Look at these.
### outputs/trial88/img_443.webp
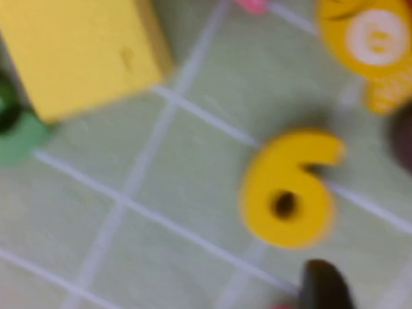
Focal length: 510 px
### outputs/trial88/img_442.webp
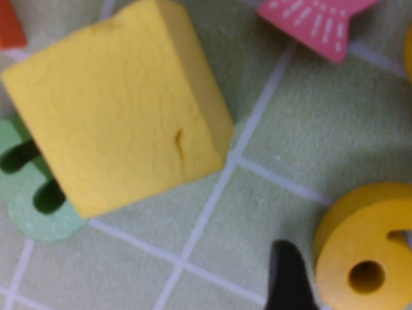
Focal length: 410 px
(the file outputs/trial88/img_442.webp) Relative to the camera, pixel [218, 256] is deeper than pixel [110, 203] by 44 mm.
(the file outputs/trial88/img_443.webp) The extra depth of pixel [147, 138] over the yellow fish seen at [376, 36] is 24 mm.
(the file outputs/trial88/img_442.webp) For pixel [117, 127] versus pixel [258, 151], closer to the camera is pixel [117, 127].
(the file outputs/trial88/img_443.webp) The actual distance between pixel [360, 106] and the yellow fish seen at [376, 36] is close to 27 mm.
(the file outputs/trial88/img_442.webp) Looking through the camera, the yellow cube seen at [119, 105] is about 85 mm away.
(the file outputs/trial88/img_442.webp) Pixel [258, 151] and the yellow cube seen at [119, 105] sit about 51 mm from each other.
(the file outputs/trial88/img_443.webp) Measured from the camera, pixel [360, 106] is 170 mm away.
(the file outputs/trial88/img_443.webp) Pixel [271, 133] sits 172 mm from the camera.
